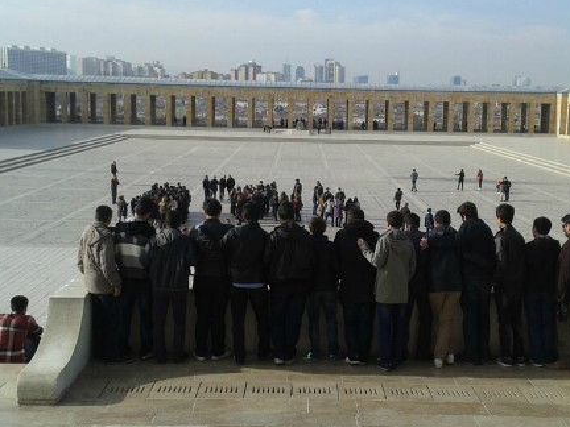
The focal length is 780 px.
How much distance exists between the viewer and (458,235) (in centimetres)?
617

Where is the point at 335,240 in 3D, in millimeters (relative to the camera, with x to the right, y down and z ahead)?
(418, 222, 6379)

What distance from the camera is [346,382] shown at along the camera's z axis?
587cm

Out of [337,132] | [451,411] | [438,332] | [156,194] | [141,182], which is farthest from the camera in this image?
[337,132]

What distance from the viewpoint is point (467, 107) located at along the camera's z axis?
2446 inches

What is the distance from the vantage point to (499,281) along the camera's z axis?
6218 mm

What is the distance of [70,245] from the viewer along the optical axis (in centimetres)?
1669

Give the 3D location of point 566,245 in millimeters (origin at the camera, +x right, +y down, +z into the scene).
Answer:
(2234, 258, 6047)

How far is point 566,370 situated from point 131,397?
3.41 metres

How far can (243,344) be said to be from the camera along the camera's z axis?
6213mm

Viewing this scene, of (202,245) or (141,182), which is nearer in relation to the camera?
(202,245)

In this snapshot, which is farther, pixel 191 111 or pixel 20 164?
pixel 191 111

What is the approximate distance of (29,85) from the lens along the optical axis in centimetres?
5824

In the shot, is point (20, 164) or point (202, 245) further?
point (20, 164)

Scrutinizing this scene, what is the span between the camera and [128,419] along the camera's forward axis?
516cm

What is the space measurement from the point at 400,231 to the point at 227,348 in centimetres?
176

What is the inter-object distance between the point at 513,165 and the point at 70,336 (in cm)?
3399

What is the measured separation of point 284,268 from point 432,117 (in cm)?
5647

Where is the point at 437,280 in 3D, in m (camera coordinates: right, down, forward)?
(1.23, 0.54, 6.20)

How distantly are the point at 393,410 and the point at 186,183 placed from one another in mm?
23364

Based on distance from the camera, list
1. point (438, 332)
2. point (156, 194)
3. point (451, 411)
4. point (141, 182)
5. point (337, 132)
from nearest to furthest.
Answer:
point (451, 411) → point (438, 332) → point (156, 194) → point (141, 182) → point (337, 132)

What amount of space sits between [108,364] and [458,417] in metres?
2.75

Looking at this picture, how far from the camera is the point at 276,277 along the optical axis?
617cm
